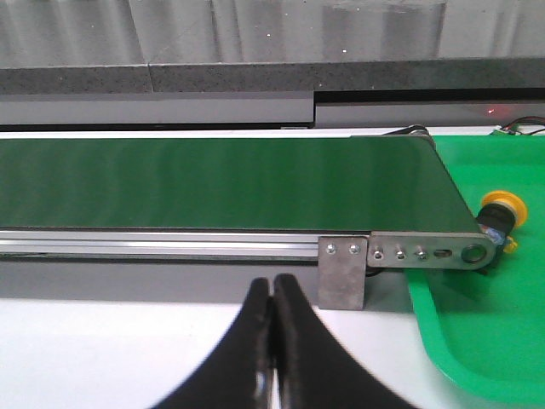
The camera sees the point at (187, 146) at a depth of 16.1 inches.
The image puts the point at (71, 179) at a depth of 14.3 inches.
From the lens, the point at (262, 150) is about 15.7 inches away.
